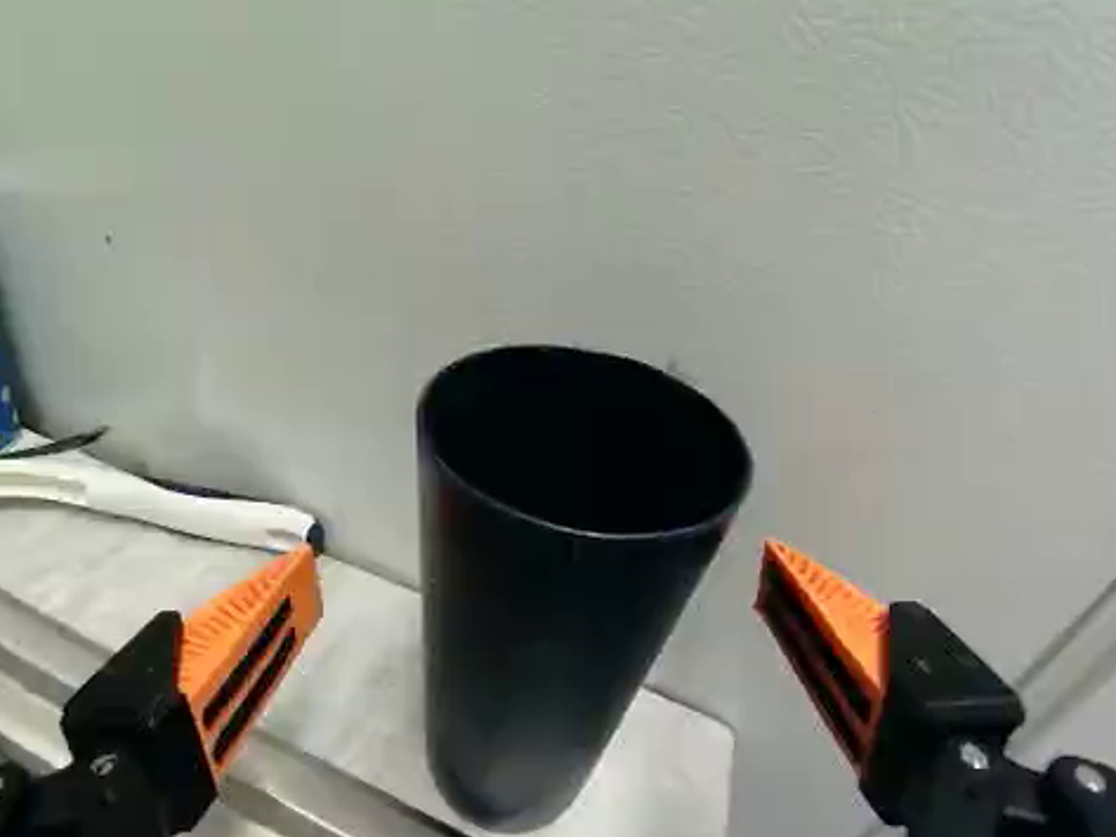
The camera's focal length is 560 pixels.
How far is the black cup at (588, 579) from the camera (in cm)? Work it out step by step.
Actual size ≈ 13.6 cm
Endpoints: (581, 349), (595, 759)
Apparent size = sqrt((595 - 581)^2 + (759 - 349)^2) = 410 px
Distance from the camera = focal length * actual size / apparent size = 560 * 13.6 / 410 = 18.6 cm
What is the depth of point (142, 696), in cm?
10.6
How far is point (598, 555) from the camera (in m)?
0.117
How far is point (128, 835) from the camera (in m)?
0.093
